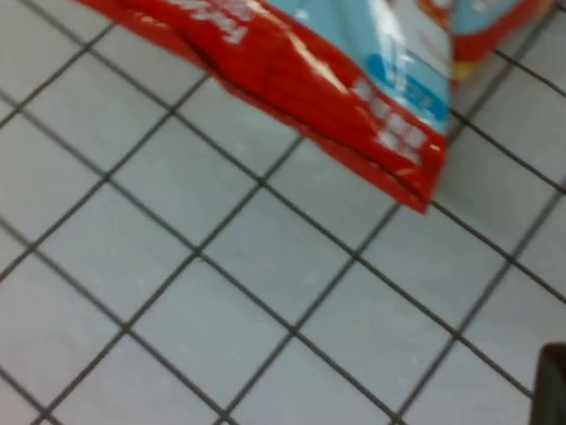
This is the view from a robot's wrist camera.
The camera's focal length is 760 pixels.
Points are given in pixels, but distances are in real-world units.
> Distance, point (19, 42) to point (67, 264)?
about 104 millimeters
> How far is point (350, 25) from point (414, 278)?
about 103 millimeters
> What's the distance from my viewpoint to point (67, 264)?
about 295 millimeters
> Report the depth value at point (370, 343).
about 293 millimeters
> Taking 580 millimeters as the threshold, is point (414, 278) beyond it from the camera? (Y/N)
N
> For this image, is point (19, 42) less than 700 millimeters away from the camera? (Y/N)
Y
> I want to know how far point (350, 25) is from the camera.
about 271 millimeters
